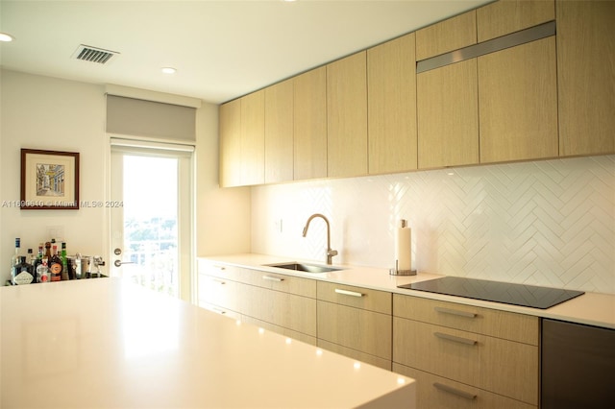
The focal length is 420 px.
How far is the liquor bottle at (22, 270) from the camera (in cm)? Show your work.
Endpoints: (22, 255), (22, 284)
True size ≈ 21.0 cm
Size in the image = 284 - 255 = 29 px
Depth = focal length · true size / size in the image = 420 · 21.0 / 29 = 304.1 cm
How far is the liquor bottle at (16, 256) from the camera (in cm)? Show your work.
Endpoints: (17, 237), (13, 281)
True size ≈ 32.8 cm
Size in the image = √((17 - 13)² + (281 - 237)²) = 44 px
Depth = focal length · true size / size in the image = 420 · 32.8 / 44 = 313.1 cm
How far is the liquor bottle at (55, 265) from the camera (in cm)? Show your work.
Endpoints: (53, 245), (57, 281)
True size ≈ 26.4 cm
Size in the image = √((57 - 53)² + (281 - 245)²) = 36 px
Depth = focal length · true size / size in the image = 420 · 26.4 / 36 = 308.0 cm
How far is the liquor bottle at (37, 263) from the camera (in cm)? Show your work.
Endpoints: (40, 244), (34, 282)
True size ≈ 28.5 cm
Size in the image = √((40 - 34)² + (282 - 244)²) = 38 px
Depth = focal length · true size / size in the image = 420 · 28.5 / 38 = 315.0 cm
